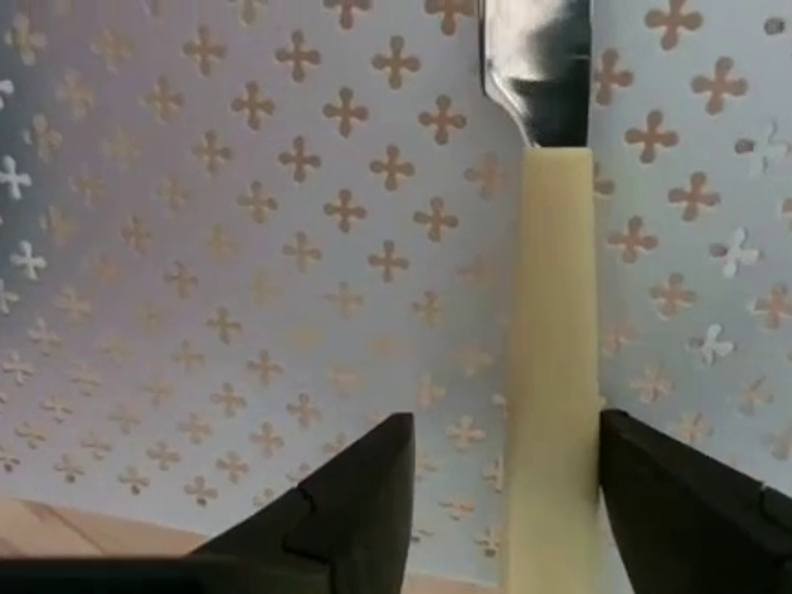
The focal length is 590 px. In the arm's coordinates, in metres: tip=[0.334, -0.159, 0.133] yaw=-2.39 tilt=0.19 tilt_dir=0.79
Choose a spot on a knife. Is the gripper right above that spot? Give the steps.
Knife: pixel (550, 394)
Going straight down, the gripper lands at: (504, 434)
Offset right in the image ≈ 0.008 m
Offset up in the image ≈ 0.013 m
Image right, in the arm's axes = (cos(yaw), sin(yaw)) = (cos(-2.39), sin(-2.39)) = (-0.731, -0.683)
Image up, in the arm's axes = (-sin(yaw), cos(yaw)) = (0.683, -0.731)
Move = offset right · image right + offset up · image up = 0.008 · (-0.731, -0.683) + 0.013 · (0.683, -0.731) = (0.003, -0.015) m
Goal = tip + move = (0.334, -0.159) + (0.003, -0.015) = (0.337, -0.174) m
Length of the move = √(0.003² + (-0.015)²) = 0.015 m
Lined up (within 0.02 m)? 0.015 < 0.02, so yes
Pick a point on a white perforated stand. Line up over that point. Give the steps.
White perforated stand: pixel (226, 276)
Going straight down, the gripper lands at: (504, 434)
Offset right in the image ≈ -0.053 m
Offset up in the image ≈ 0.027 m
Image right, in the arm's axes = (cos(yaw), sin(yaw)) = (cos(-2.39), sin(-2.39)) = (-0.731, -0.683)
Image up, in the arm's axes = (-sin(yaw), cos(yaw)) = (0.683, -0.731)
Move = offset right · image right + offset up · image up = -0.053 · (-0.731, -0.683) + 0.027 · (0.683, -0.731) = (0.057, 0.016) m
Goal = tip + move = (0.334, -0.159) + (0.057, 0.016) = (0.391, -0.143) m
Length of the move = √(0.057² + 0.016²) = 0.059 m
Already lined up (within 0.02 m)? 0.059 ≥ 0.02, so no
